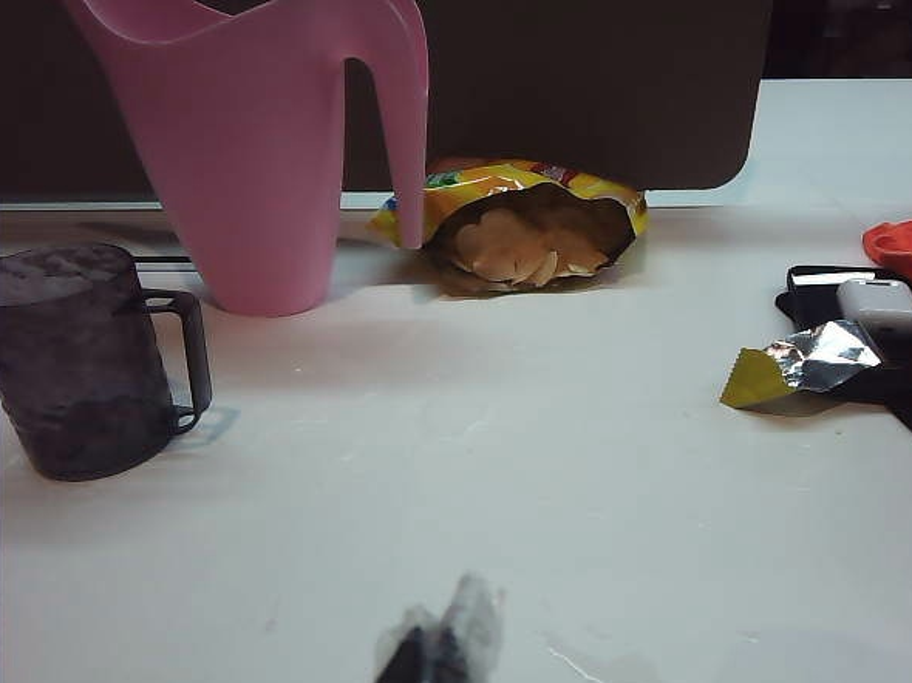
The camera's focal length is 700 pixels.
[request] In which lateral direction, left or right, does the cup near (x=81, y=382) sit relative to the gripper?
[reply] Left.
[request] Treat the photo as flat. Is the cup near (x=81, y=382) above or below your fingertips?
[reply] Above.
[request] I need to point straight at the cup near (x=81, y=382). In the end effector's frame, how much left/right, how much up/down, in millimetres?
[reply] Left 189 mm, down 96 mm.
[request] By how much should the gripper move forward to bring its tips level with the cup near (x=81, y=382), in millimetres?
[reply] Around 211 mm.
